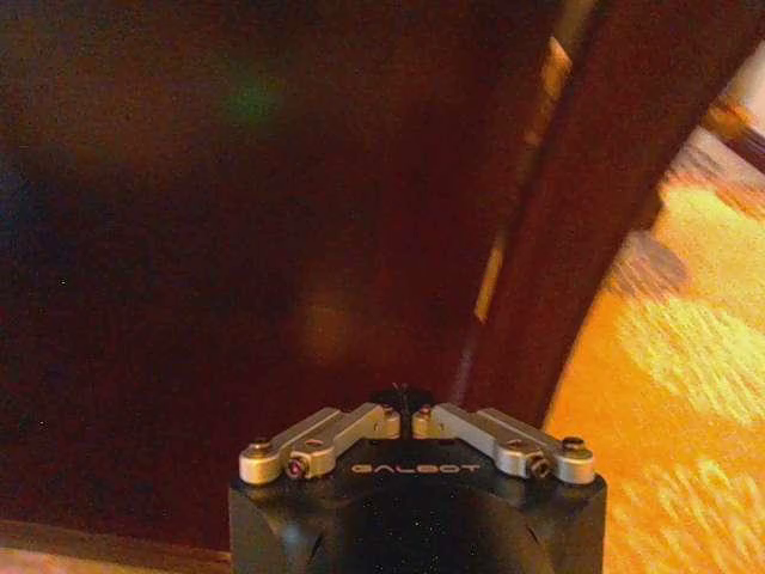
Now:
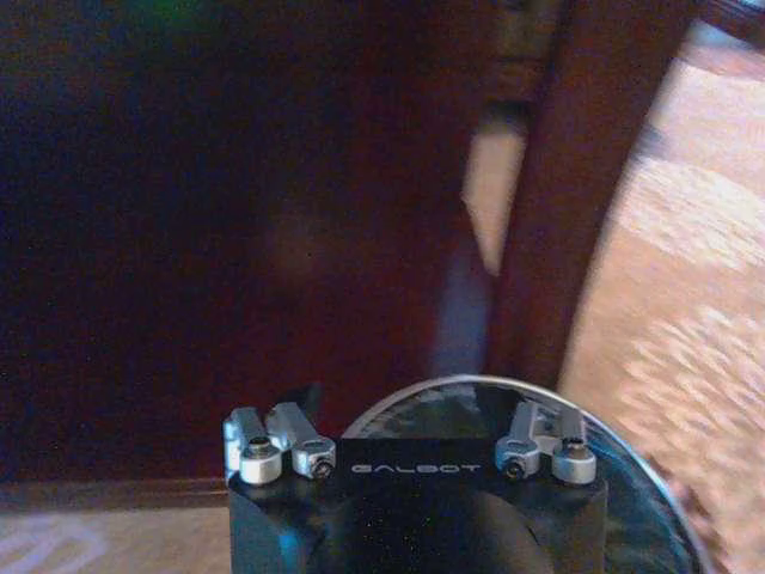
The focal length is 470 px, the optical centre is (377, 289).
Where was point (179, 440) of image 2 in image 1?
[172, 507]
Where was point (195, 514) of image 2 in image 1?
out of view
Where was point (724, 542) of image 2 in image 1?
out of view
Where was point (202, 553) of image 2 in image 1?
out of view
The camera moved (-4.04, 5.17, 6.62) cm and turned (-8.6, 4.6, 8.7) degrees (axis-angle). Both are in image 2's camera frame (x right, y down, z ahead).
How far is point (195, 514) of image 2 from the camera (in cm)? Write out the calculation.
Match in image 1: out of view, so can't triangulate
Depth by eye: about 52.5 cm
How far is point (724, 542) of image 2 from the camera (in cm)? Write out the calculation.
Match in image 1: out of view, so can't triangulate
Depth by eye: about 52.3 cm
